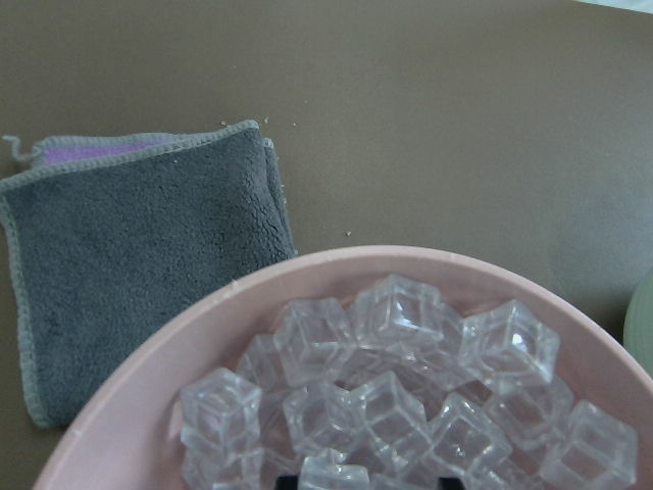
Prompt: Distance between the surface at (x=625, y=392) and the surface at (x=398, y=307) please
Response: I get 0.076 m.

Prompt: Pick the nearer of the surface at (x=398, y=307) and the surface at (x=162, y=351).
Response: That would be the surface at (x=162, y=351).

Prompt: Tell me whether the surface at (x=269, y=449) is closer to the camera than the surface at (x=117, y=411).
Response: no

Prompt: From this vantage point, how far off is the surface at (x=120, y=158)?
Response: Roughly 0.232 m.

Prompt: Find the distance between the surface at (x=225, y=251) and the camera.
Response: 0.225 m from the camera.

Prompt: how far between the surface at (x=225, y=251) and the surface at (x=269, y=449)
Response: Around 0.096 m.

